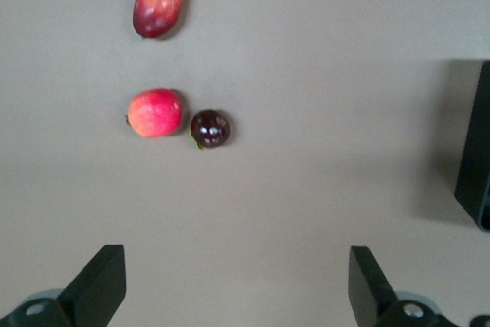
Input: Across and up/down, how far is the dark plum located at column 210, row 130 from where the TCP is pointing (cm)?
Output: The move is 6.3 cm left and 1.6 cm up.
Input: The dark plum located at column 210, row 130: still ahead of the fingertips after they advance 50 cm in the direction they face?
Output: no
